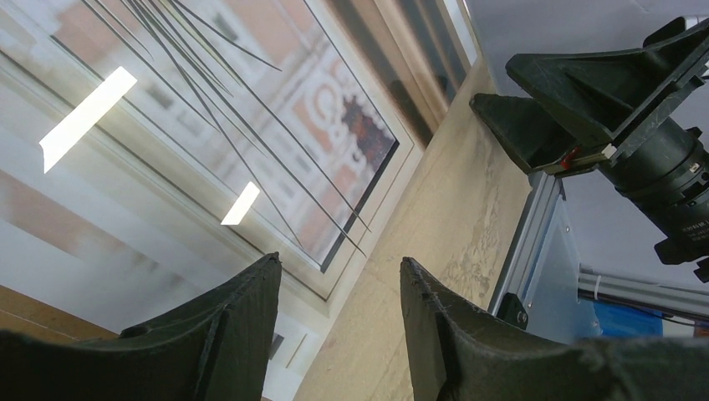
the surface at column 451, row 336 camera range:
7.3 cm
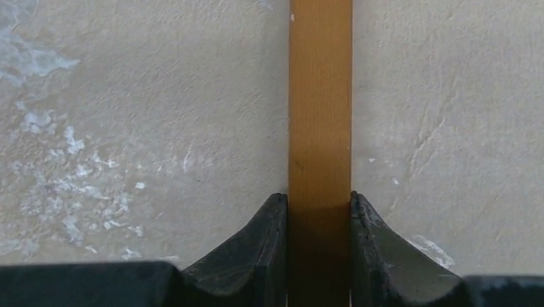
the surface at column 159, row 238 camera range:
15.8 cm
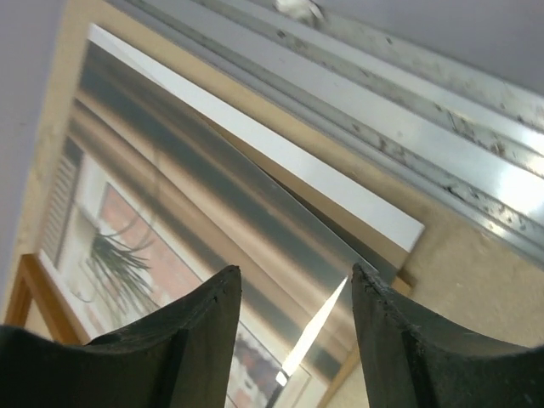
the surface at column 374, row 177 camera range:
20.4 cm
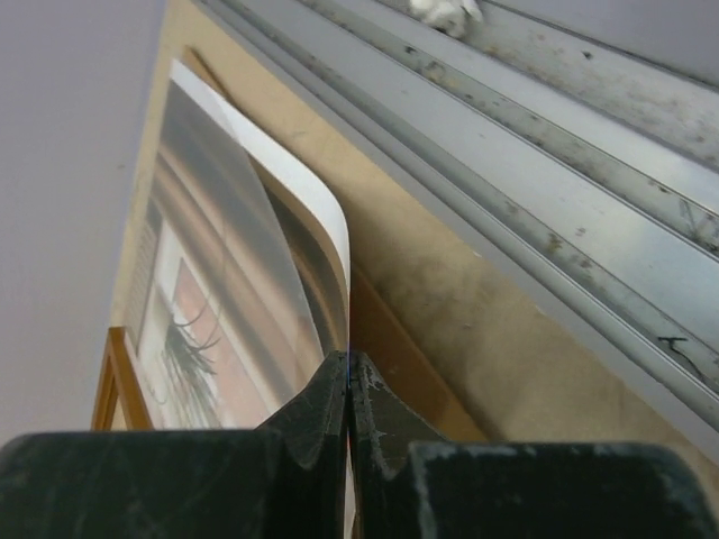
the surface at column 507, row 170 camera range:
18.4 cm
